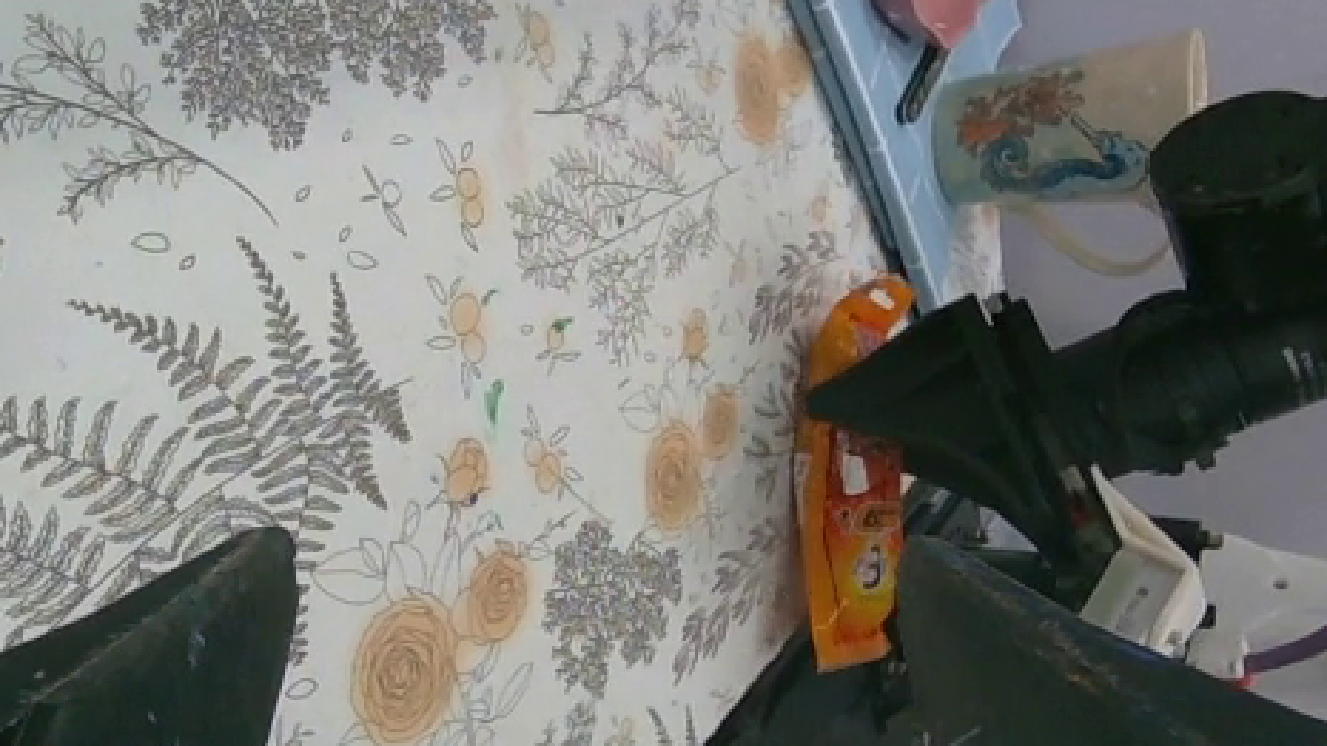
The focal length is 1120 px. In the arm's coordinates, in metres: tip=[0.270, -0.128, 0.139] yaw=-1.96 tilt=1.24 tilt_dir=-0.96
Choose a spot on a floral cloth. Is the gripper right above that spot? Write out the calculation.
Floral cloth: pixel (257, 126)
Going straight down, the gripper lands at: (66, 529)
Gap right in the image ≈ 0.042 m
Gap up in the image ≈ 0.090 m
Image right, in the arm's axes = (cos(yaw), sin(yaw)) = (cos(-1.96), sin(-1.96)) = (-0.379, -0.925)
Image up, in the arm's axes = (-sin(yaw), cos(yaw)) = (0.925, -0.379)
Move = gap right * image right + gap up * image up = 0.042 * (-0.379, -0.925) + 0.090 * (0.925, -0.379) = (0.067, -0.073) m
Goal = tip + move = (0.270, -0.128) + (0.067, -0.073) = (0.337, -0.201) m
Distance to move = sqrt(0.067^2 + (-0.073)^2) = 0.099 m
Lined up (within 0.02 m)? 0.099 >= 0.02, so no
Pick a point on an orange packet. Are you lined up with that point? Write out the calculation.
Orange packet: pixel (850, 476)
Going straight down, the gripper lands at: (66, 529)
Gap right in the image ≈ 0.351 m
Gap up in the image ≈ 0.010 m
Image right, in the arm's axes = (cos(yaw), sin(yaw)) = (cos(-1.96), sin(-1.96)) = (-0.379, -0.925)
Image up, in the arm's axes = (-sin(yaw), cos(yaw)) = (0.925, -0.379)
Move = gap right * image right + gap up * image up = 0.351 * (-0.379, -0.925) + 0.010 * (0.925, -0.379) = (-0.124, -0.328) m
Goal = tip + move = (0.270, -0.128) + (-0.124, -0.328) = (0.146, -0.456) m
Distance to move = sqrt((-0.124)^2 + (-0.328)^2) = 0.351 m
Lined up (within 0.02 m)? 0.351 >= 0.02, so no
